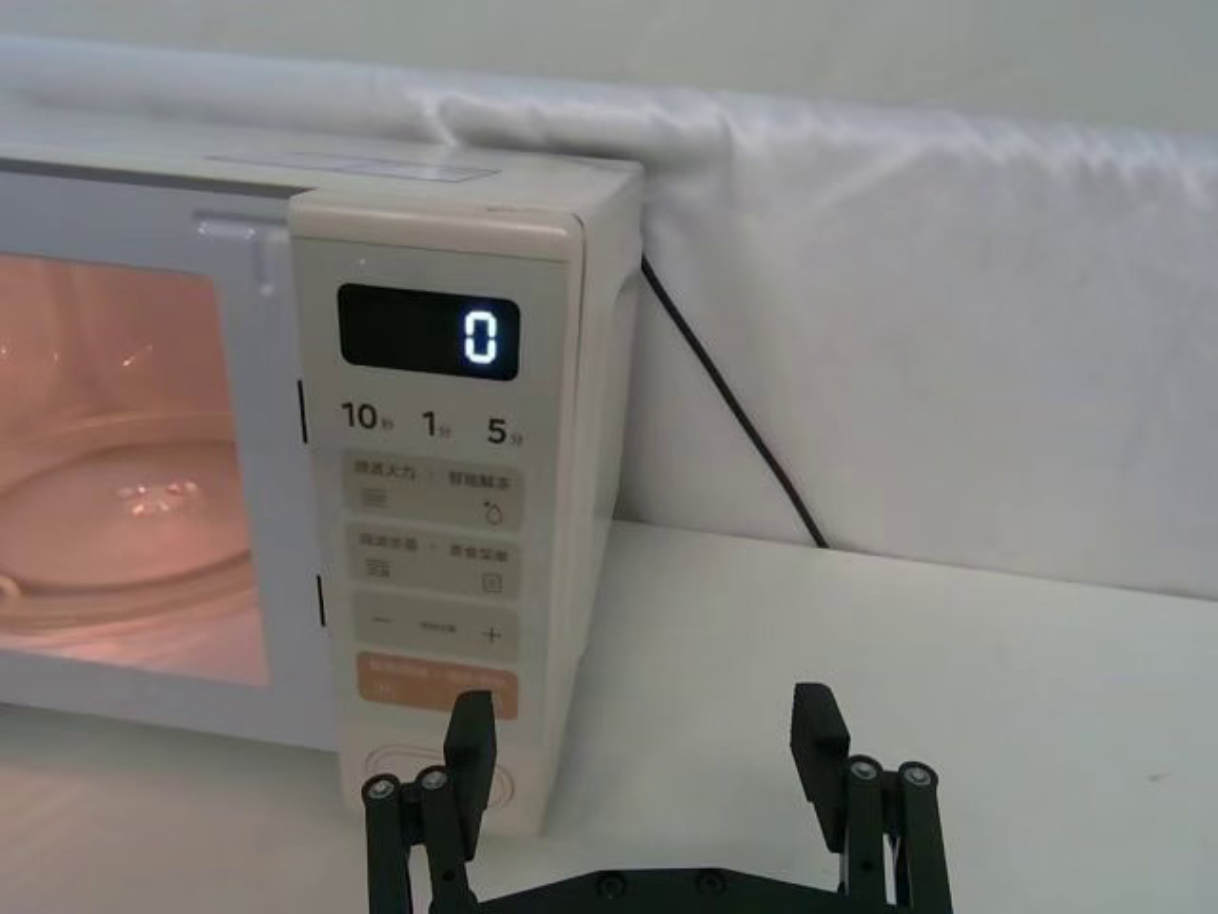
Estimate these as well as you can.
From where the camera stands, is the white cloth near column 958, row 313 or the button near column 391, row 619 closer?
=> The nearer one is the button.
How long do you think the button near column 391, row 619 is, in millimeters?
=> around 59 mm
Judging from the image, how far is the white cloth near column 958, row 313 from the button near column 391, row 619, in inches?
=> approx 15.6 in
